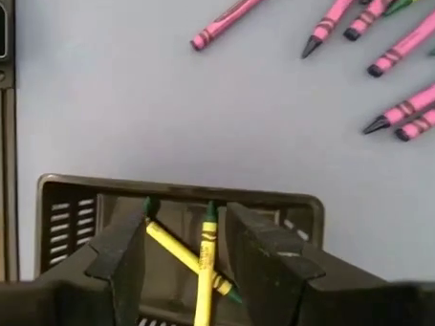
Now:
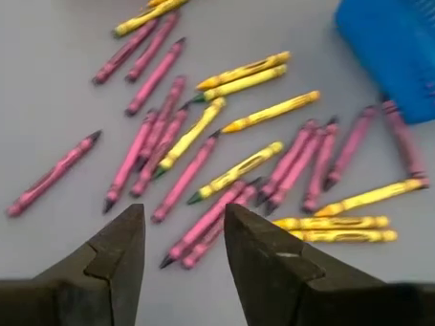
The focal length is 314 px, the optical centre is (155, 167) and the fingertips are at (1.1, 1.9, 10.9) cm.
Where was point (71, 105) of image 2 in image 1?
out of view
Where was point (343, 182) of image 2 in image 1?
out of view
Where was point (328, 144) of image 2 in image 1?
out of view
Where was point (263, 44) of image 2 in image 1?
out of view
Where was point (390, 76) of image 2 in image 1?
out of view
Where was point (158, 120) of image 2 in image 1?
out of view
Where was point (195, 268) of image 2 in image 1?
[417, 139]
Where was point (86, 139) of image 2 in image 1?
out of view
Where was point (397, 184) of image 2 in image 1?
out of view
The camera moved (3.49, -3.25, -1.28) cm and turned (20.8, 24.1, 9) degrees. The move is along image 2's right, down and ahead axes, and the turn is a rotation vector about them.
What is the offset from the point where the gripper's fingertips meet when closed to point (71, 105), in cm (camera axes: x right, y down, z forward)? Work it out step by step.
Match in image 1: out of view, so can't triangulate
Estimated depth ~ 25.9 cm
Right of the camera = (x - centre x) * depth / focal length = (71 - 155) * 25.9 / 314 = -6.9 cm
Down from the camera = (y - centre y) * depth / focal length = (105 - 167) * 25.9 / 314 = -5.1 cm
From the fingertips = (right, down, depth) - fingertips = (-6.9, -5.1, 25.9) - (1.1, 1.9, 10.9) = (-8.0, -7.0, 15.0) cm
Between the fingers? no
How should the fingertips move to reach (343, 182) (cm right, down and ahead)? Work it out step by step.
Match in image 1: out of view, so can't triangulate
Estimated depth ~ 25.3 cm
Right of the camera ~ 15.4 cm
Down from the camera ~ 1.2 cm
From the fingertips = (right, down, depth) - fingertips = (15.4, 1.2, 25.3) - (1.1, 1.9, 10.9) = (14.3, -0.7, 14.4) cm
Between the fingers? no
